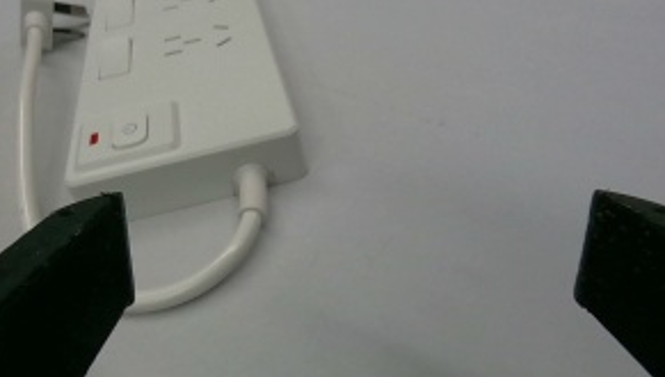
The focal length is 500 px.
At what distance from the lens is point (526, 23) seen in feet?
0.830

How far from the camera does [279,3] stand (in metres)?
0.292

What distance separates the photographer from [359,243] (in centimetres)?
17.2

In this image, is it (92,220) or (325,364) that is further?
(325,364)

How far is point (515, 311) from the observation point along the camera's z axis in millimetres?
152

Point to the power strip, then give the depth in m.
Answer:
(179, 65), 0.212 m

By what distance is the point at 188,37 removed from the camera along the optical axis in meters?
0.227

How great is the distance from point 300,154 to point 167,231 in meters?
0.057

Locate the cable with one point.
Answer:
(204, 270)

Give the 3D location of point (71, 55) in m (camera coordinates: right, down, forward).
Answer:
(-0.148, -0.075, 0.273)

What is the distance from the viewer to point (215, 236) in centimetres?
18.0

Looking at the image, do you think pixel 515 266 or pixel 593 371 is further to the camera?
pixel 515 266

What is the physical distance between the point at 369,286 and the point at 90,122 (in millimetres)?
124

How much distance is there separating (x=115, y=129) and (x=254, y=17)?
8.9cm

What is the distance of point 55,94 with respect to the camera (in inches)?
9.74

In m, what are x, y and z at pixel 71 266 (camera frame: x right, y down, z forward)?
(-0.039, 0.012, 0.073)

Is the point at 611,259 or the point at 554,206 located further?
the point at 554,206

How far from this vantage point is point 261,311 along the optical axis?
0.517ft

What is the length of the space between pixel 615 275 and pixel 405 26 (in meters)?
0.201
